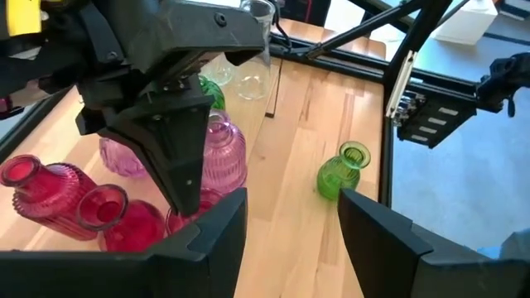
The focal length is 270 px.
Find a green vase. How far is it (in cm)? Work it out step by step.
Pixel: (339, 172)
Opposite edges: (330, 158), (357, 184)
Size in pixels = √((357 − 330)² + (184 − 158)²) = 37 px
Physical size ≈ 6.4 cm
Depth = focal length × physical size / size in pixels = 270 × 6.4 / 37 = 46.7 cm
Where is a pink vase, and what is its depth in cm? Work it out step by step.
Pixel: (52, 186)
Opposite edges: (39, 223), (64, 163)
Size in pixels = √((64 − 39)² + (223 − 163)²) = 65 px
Physical size ≈ 5.8 cm
Depth = focal length × physical size / size in pixels = 270 × 5.8 / 65 = 24.1 cm
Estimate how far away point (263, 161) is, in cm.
55.3
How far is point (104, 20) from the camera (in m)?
0.142
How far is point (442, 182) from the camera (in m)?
1.490
